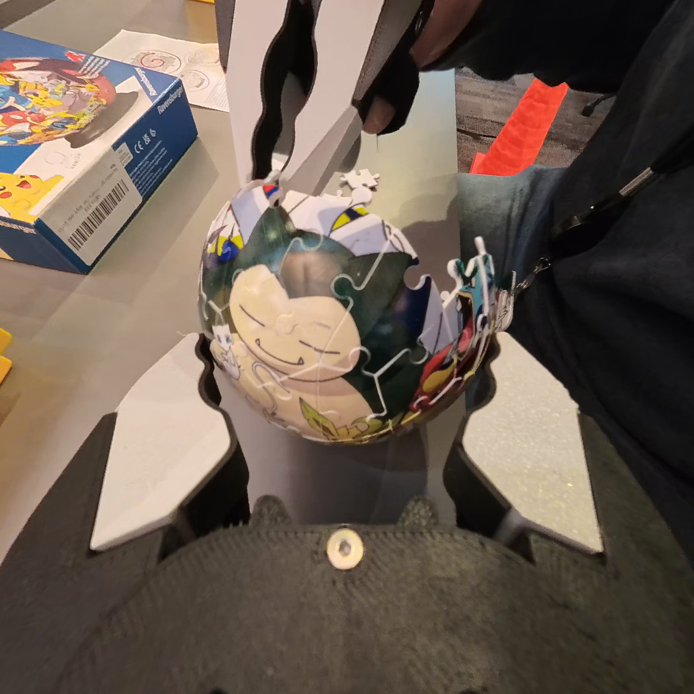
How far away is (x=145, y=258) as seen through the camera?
0.227 meters

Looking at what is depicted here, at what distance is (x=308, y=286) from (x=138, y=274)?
0.208 metres

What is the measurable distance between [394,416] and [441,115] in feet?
1.391

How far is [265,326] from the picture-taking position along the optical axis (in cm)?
8.4

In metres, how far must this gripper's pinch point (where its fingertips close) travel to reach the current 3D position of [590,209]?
0.178

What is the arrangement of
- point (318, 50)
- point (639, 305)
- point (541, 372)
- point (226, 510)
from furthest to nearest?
point (639, 305), point (318, 50), point (541, 372), point (226, 510)

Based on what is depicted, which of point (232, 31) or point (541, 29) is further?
point (541, 29)

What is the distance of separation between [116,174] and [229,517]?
256mm

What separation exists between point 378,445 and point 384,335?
0.120 meters

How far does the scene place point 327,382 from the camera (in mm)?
85

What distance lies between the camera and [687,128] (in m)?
0.144

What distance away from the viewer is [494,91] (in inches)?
76.34

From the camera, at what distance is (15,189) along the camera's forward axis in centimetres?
18.2

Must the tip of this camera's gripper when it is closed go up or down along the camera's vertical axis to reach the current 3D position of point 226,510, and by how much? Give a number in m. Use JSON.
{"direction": "down", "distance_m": 0.050}

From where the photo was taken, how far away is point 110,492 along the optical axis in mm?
61

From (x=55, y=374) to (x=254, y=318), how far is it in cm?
18.4

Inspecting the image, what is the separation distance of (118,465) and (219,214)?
0.080 m

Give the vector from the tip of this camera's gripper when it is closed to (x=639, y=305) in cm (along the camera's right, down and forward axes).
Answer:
(16.6, -1.3, 2.3)

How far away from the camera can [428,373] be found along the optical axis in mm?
89

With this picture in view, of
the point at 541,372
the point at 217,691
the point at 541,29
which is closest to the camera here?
the point at 217,691

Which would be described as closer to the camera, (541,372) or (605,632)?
(605,632)

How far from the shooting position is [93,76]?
0.799 feet

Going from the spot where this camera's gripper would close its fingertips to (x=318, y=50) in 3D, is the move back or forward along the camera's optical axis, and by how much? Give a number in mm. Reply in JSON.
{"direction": "back", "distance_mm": 25}

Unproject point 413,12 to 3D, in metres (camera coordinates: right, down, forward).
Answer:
(0.024, -0.122, 0.107)

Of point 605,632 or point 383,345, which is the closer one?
point 605,632

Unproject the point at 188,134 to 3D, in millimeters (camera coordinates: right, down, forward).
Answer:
(-155, -209, 286)

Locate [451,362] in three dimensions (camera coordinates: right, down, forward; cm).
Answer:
(3.3, 0.5, 9.1)
